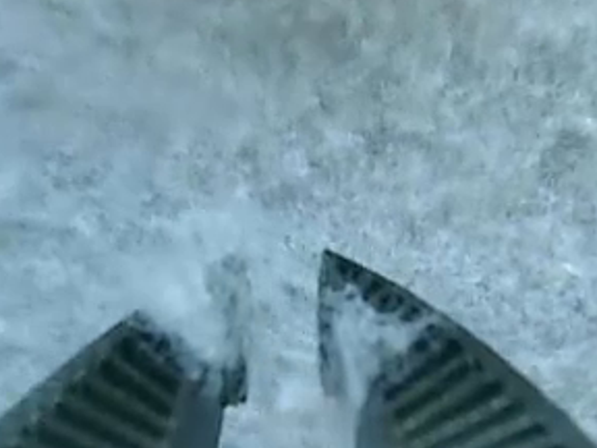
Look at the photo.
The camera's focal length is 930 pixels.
straight-line distance the spot at 336,191 to the spot at 137,256 (millimetres): 37
distance between the spot at 46,115 and the spot at 527,75 (millimetres): 85
the spot at 581,196 depth value (millimetres): 156
the spot at 137,256 depth from viewpoint (millimetres): 165
